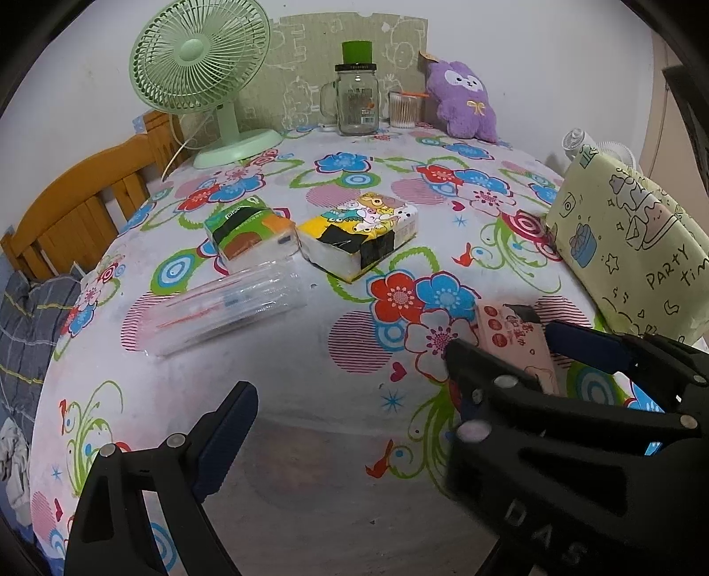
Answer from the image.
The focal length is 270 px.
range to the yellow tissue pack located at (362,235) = 161 millimetres
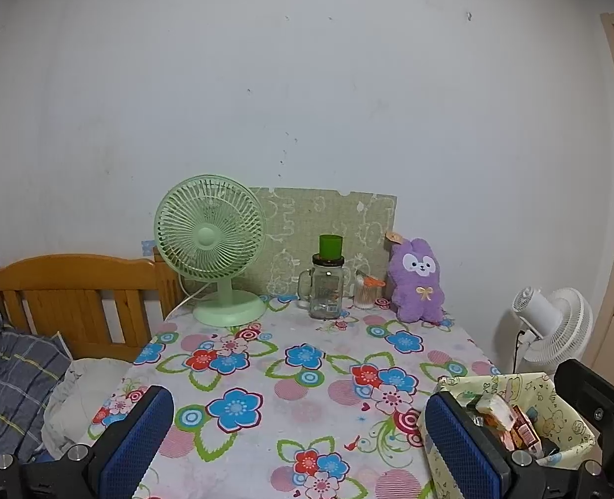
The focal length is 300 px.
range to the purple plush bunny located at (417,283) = 682 millimetres
